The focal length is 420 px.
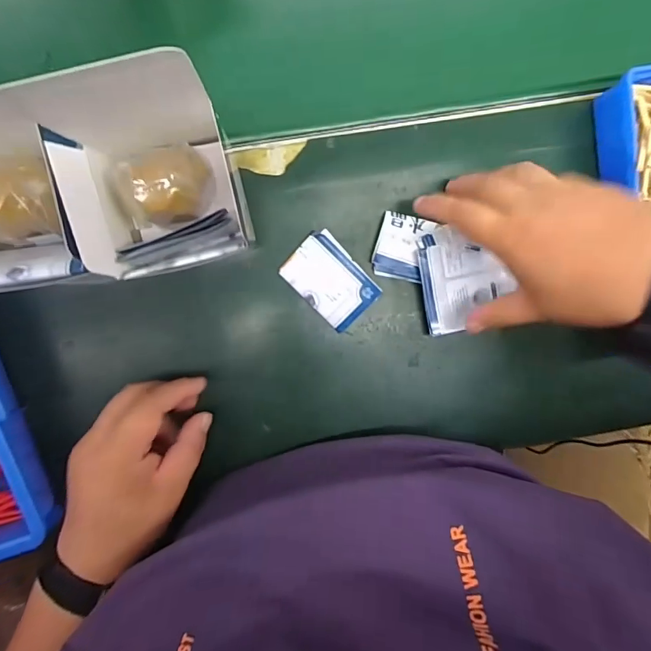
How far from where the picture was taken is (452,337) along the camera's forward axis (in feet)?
1.241

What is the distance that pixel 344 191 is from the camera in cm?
35.7

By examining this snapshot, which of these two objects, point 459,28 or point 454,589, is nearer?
point 454,589

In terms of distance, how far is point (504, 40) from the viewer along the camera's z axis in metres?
0.445

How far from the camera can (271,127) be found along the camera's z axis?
43.2cm

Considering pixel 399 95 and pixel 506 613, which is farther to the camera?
pixel 399 95

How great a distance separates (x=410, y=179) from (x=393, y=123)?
48 millimetres

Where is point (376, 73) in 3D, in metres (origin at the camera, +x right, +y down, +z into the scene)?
(0.051, -0.254, 0.426)

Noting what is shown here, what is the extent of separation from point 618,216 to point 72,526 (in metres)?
0.403

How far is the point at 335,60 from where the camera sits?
1.349 feet

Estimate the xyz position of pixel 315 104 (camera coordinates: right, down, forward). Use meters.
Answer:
(-0.011, -0.225, 0.431)

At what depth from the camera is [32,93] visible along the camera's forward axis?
300mm

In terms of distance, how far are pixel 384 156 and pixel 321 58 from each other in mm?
134

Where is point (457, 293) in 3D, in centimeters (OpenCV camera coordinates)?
(11.4, -2.7, 36.4)

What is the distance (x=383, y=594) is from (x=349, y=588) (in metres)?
0.019

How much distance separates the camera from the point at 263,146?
0.348m

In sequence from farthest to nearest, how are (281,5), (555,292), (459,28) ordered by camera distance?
1. (459,28)
2. (281,5)
3. (555,292)

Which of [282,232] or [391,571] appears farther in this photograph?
[282,232]

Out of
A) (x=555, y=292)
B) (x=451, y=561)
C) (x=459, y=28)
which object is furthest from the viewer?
(x=459, y=28)

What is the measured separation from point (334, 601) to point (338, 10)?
465 mm

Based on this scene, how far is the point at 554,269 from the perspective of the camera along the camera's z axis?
10.32 inches

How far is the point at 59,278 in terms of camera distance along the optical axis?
253 mm

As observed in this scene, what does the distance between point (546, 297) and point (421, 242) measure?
11.8 centimetres
